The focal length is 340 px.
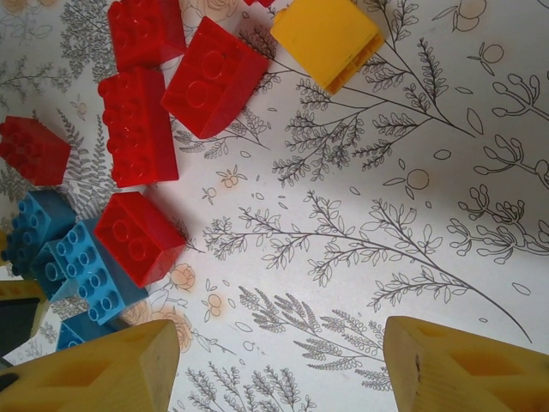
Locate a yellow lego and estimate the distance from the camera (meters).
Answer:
(328, 39), 0.139 meters

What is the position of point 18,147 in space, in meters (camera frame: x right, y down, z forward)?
(-0.181, -0.041, 0.231)

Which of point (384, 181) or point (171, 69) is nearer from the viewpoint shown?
point (384, 181)

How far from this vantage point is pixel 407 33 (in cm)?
14.0

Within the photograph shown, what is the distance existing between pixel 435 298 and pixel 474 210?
4.2 cm

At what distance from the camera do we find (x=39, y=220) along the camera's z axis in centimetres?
22.8

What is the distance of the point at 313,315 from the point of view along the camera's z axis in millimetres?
172

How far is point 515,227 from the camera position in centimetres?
13.1

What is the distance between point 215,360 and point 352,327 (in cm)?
9.1

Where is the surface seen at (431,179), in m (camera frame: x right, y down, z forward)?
(0.066, -0.011, 0.142)

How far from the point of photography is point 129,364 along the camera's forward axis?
0.067m

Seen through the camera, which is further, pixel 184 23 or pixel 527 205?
pixel 184 23

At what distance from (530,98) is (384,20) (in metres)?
0.066

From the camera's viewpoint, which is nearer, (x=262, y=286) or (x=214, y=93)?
(x=214, y=93)

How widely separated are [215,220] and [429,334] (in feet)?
0.445

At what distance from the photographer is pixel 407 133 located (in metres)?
0.144

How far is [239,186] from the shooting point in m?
0.183

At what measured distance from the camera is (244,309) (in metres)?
0.190
